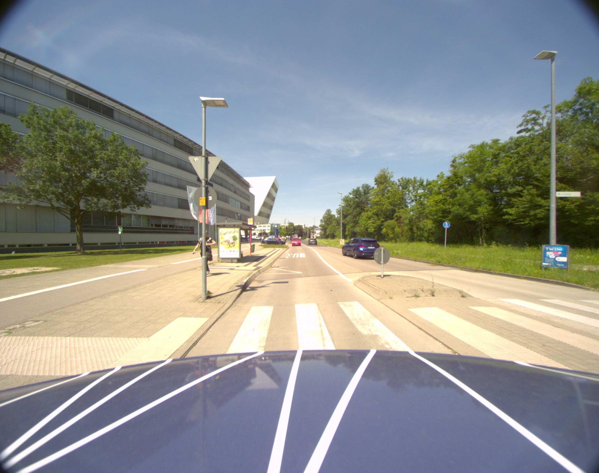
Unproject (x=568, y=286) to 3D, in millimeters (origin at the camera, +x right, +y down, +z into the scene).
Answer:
(8961, 1661, 7139)

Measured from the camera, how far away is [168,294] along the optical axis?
6224 millimetres

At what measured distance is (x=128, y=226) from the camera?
29.0 meters

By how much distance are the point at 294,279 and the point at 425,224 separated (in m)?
29.3

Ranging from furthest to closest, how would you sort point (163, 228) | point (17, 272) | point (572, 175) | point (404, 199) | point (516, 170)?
1. point (404, 199)
2. point (163, 228)
3. point (516, 170)
4. point (572, 175)
5. point (17, 272)

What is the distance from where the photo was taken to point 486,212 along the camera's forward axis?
2010cm

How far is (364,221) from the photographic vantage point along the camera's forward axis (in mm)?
52489

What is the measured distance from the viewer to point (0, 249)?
65.8ft

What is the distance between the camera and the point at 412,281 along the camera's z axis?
8350 millimetres

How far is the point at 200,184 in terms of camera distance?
5389 millimetres

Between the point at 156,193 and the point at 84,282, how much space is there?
2897 cm

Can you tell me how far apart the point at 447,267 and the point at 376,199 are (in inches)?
1457

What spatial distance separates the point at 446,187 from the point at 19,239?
1699 inches

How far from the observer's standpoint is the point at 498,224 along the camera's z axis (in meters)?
21.5

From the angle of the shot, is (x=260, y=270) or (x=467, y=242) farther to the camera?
(x=467, y=242)

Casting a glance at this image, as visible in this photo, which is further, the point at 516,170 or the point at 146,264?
the point at 516,170

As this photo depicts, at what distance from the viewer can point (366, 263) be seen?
1408cm

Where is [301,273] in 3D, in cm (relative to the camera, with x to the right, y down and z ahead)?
(10, 181, 1046)

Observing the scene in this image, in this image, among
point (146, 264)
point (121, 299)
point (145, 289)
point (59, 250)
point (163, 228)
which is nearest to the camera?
point (121, 299)

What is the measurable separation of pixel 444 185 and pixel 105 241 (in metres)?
40.1

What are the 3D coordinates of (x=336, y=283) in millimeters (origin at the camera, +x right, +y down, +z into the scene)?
(1414, 1772, 8132)

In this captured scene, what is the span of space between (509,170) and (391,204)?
3120 centimetres

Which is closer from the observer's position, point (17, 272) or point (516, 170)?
point (17, 272)
